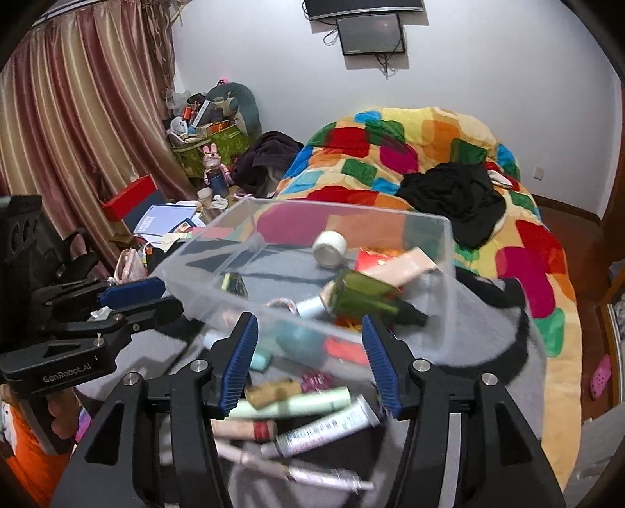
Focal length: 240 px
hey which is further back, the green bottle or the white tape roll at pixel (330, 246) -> white tape roll
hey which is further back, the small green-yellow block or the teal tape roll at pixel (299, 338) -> small green-yellow block
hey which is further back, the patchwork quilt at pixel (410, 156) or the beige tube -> patchwork quilt
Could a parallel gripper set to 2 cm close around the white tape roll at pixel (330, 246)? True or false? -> false
